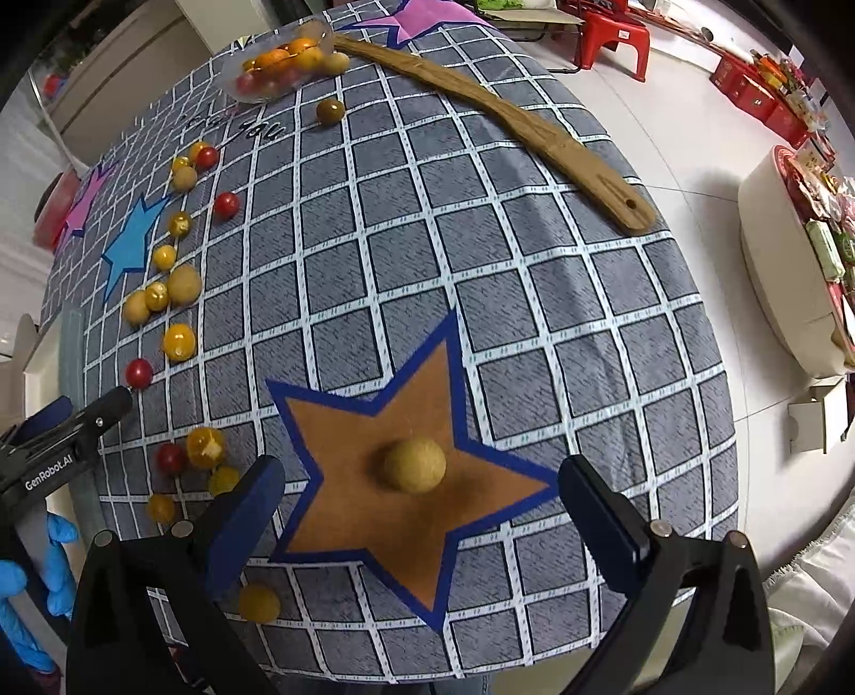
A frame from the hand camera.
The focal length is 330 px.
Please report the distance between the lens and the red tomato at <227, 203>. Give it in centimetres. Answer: It's roughly 18.2 cm from the lens.
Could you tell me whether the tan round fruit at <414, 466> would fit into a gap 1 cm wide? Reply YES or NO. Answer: NO
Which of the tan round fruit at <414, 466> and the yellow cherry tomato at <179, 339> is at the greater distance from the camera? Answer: It would be the yellow cherry tomato.
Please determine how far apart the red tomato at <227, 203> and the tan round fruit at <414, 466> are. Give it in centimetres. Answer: It comes to 21.0 cm.
